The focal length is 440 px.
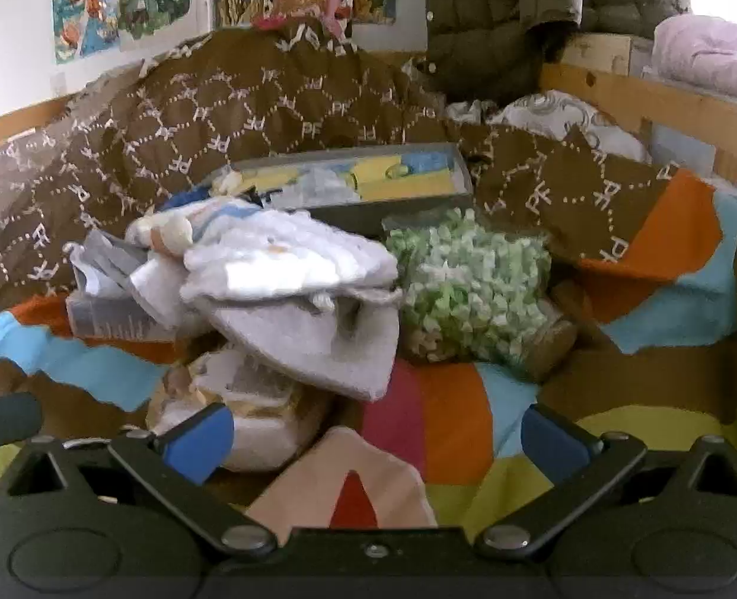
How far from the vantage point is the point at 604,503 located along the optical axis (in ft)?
0.207

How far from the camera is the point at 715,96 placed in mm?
342

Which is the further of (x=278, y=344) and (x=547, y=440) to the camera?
(x=278, y=344)

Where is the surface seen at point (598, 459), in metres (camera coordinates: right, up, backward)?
(0.044, -0.031, -0.074)

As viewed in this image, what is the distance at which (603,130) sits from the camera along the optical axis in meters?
0.527

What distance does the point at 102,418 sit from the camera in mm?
262

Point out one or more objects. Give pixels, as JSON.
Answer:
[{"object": "grey cloth", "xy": [318, 343]}]

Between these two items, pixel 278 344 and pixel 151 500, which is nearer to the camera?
pixel 151 500

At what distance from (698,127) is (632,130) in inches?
4.88

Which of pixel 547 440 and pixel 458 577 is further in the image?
pixel 547 440

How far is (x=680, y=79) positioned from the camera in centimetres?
38.7

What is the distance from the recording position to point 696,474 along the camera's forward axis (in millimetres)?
62

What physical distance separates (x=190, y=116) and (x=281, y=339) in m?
0.652

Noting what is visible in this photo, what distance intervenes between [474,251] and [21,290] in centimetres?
45.4

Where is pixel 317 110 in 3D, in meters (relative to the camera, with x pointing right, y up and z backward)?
(-0.092, 0.335, -0.734)

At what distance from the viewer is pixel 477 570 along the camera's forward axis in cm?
4.9

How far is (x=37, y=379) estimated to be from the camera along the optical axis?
10.91 inches

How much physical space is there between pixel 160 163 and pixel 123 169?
6.5 cm
